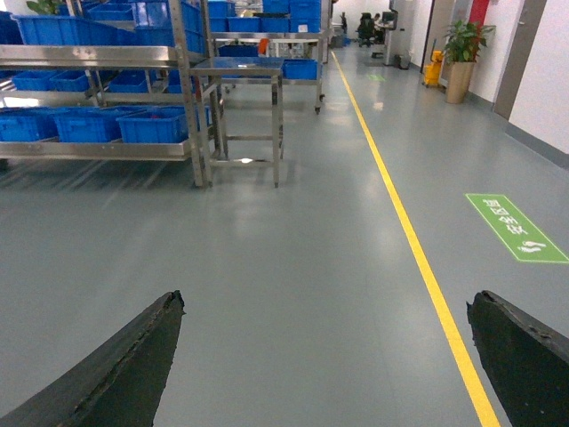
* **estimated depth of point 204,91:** 2.25 m
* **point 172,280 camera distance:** 1.62 m
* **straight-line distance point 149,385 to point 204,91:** 2.39 m
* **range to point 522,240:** 1.92 m
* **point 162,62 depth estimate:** 1.92 m
